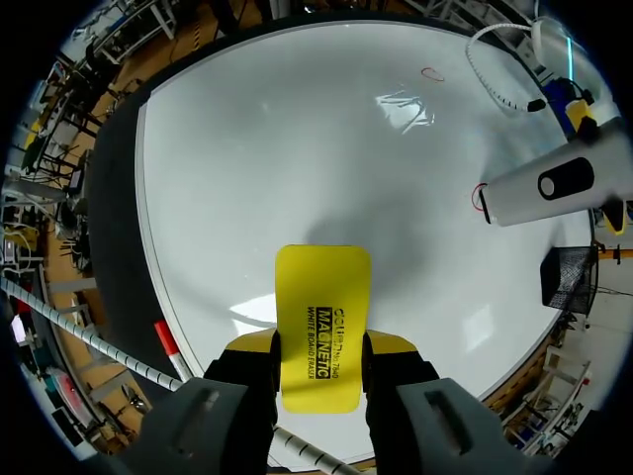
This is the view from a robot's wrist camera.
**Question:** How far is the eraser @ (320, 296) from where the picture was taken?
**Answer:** 9.6cm, roughly.

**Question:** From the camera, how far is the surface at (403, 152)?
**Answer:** 16.9cm.

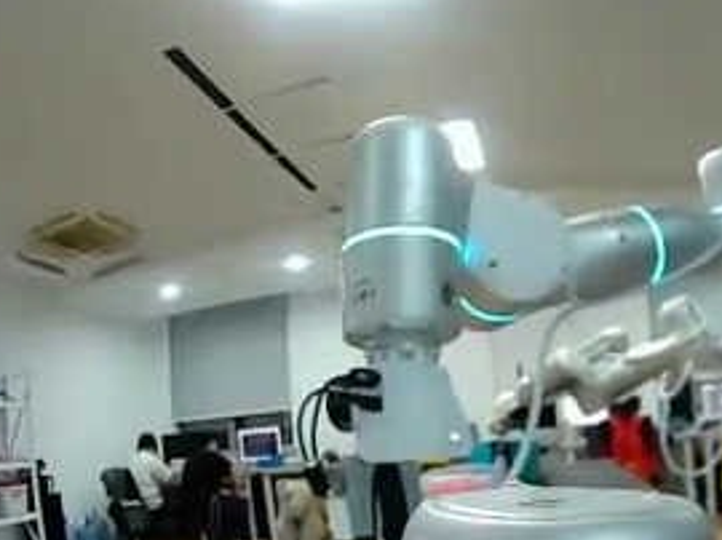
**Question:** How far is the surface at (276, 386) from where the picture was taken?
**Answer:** 528.6cm, roughly.

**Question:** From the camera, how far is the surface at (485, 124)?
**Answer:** 316.3cm.

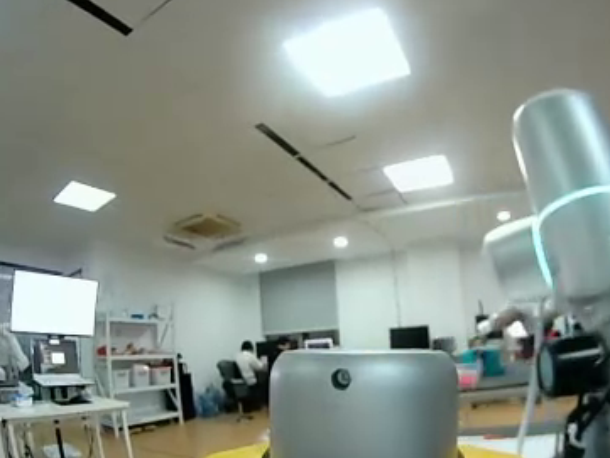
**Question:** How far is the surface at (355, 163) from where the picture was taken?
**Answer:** 331.4cm, roughly.

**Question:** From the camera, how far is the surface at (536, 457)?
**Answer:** 43.8cm.

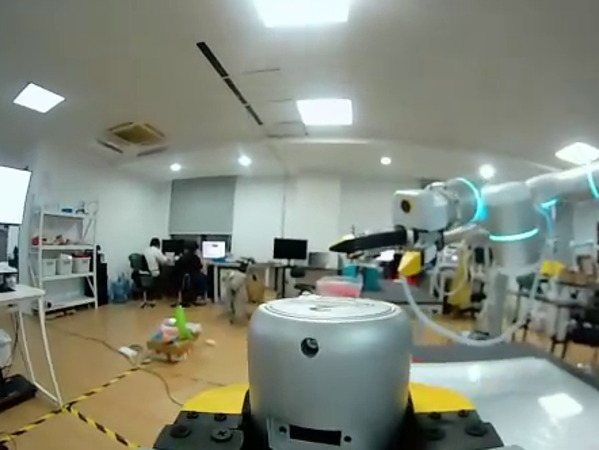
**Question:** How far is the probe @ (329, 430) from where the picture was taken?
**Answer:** 6.1cm, roughly.

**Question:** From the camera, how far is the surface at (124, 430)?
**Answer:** 105.2cm.

